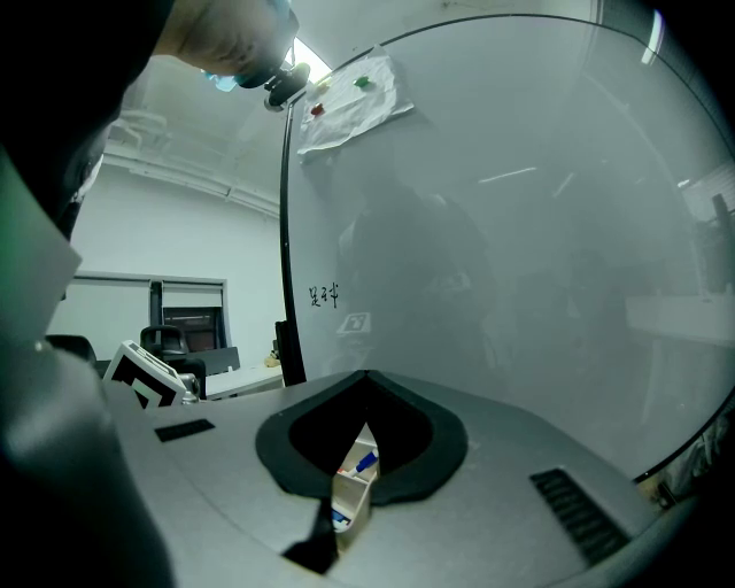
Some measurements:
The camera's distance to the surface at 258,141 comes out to 159.1 cm.
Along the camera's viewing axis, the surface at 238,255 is 186.1 cm out.
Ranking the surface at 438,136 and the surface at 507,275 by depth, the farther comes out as the surface at 438,136.
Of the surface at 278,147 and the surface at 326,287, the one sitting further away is the surface at 278,147.
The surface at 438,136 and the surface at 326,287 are 21.2 cm apart.
